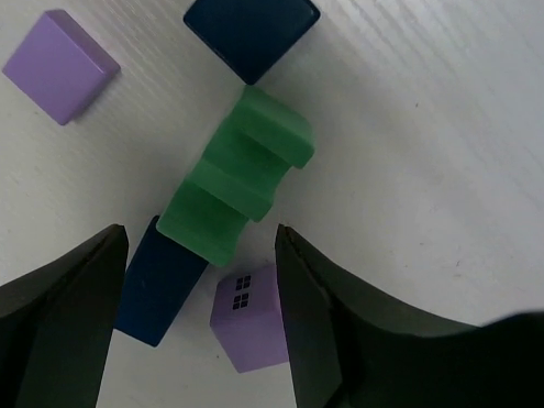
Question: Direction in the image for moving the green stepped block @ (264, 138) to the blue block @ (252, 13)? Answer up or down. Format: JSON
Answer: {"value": "up"}

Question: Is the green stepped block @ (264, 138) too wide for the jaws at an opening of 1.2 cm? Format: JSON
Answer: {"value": true}

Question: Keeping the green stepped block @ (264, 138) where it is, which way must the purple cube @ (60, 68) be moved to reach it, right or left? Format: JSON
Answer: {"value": "right"}

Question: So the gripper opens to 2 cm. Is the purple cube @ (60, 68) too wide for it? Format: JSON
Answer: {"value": true}

